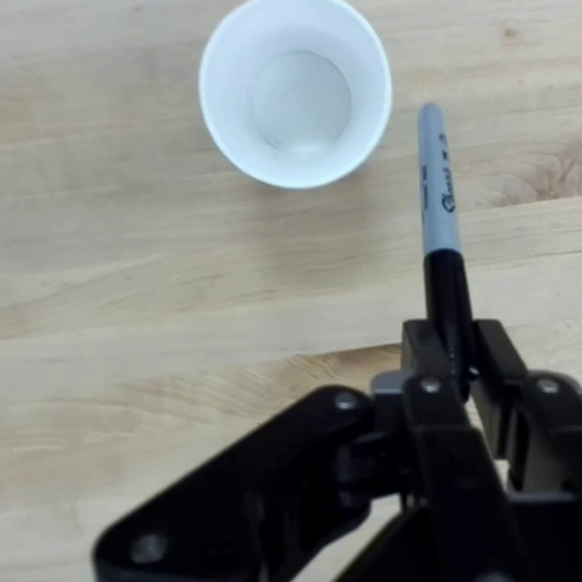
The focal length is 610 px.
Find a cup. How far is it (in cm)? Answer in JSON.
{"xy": [295, 92], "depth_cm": 37.2}
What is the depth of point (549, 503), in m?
0.095
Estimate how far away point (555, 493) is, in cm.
10.6
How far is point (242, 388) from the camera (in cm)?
42.8
